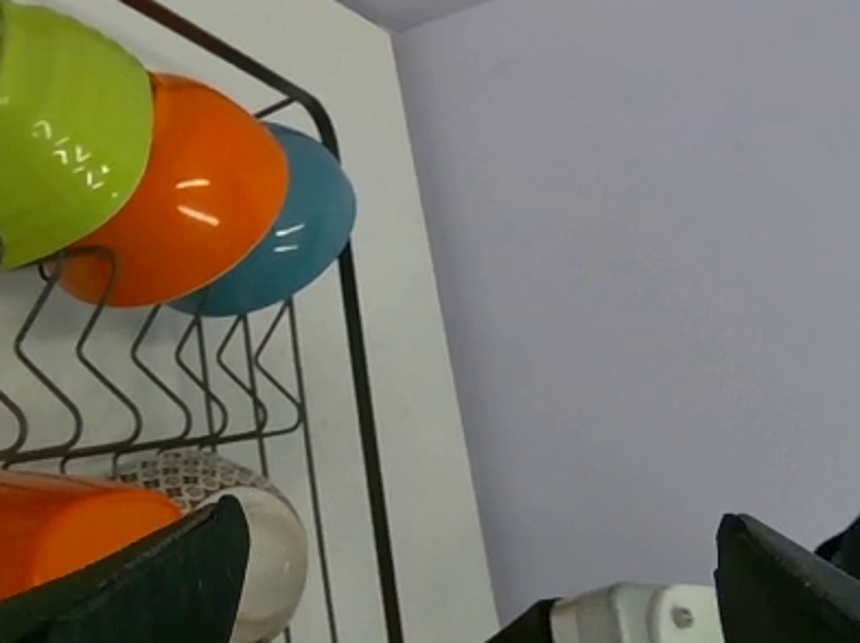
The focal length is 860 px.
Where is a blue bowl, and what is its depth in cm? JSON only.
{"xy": [298, 224], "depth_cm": 41.0}
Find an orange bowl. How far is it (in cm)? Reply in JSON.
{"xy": [189, 191], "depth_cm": 34.5}
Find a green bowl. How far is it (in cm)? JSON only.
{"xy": [3, 125], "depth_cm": 28.3}
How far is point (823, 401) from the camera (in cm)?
79.9
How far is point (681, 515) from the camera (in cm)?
85.9
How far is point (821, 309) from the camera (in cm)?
78.6
